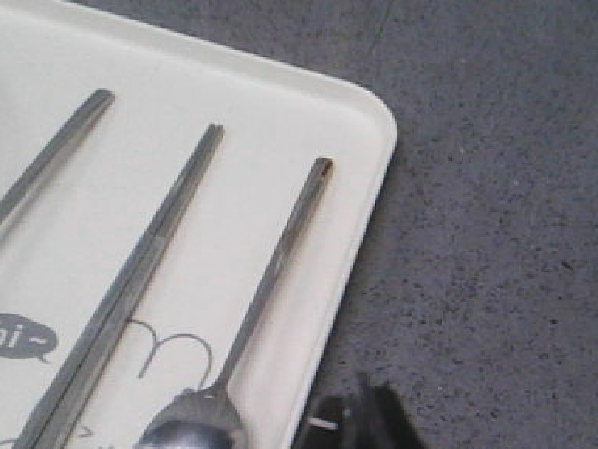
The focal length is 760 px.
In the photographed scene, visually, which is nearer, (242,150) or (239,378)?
(239,378)

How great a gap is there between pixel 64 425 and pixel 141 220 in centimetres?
9.8

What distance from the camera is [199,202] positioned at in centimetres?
34.7

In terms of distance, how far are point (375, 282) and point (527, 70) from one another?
18.3 cm

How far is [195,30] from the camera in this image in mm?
429

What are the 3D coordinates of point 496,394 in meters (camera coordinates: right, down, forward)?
(0.078, 0.067, 0.295)

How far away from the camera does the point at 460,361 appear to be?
303mm

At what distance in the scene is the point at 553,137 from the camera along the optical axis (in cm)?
39.7

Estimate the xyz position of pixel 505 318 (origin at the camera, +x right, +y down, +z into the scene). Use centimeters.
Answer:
(8.8, 4.0, 31.9)

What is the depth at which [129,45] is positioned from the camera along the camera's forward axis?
0.41 m

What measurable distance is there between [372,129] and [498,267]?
0.312ft

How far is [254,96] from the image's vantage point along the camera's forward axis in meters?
0.39

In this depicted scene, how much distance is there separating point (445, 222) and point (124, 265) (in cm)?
14.5

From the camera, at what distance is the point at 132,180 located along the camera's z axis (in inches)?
13.82

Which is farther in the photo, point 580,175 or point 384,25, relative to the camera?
point 384,25

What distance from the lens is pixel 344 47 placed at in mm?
432

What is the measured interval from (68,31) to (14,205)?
120mm

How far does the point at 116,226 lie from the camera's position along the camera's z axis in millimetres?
334

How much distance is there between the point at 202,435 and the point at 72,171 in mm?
145

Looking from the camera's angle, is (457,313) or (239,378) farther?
(457,313)

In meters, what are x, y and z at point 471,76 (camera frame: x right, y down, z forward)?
(0.097, -0.083, 0.425)

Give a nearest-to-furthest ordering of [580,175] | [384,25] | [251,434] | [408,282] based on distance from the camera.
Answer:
[251,434] < [408,282] < [580,175] < [384,25]

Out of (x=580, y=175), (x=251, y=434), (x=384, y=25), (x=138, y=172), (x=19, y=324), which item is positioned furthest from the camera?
(x=384, y=25)
